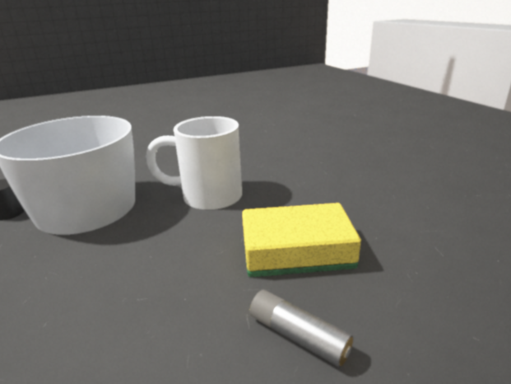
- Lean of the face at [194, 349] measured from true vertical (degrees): 90°
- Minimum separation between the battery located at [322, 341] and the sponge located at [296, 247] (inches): 1.3 inches
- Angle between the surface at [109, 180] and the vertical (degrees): 7°
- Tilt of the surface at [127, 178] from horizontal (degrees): 82°
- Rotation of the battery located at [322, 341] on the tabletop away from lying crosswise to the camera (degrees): 38°
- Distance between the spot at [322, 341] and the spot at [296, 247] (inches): 3.3 inches
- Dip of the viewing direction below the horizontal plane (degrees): 28°
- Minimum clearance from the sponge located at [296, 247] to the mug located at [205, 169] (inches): 2.4 inches
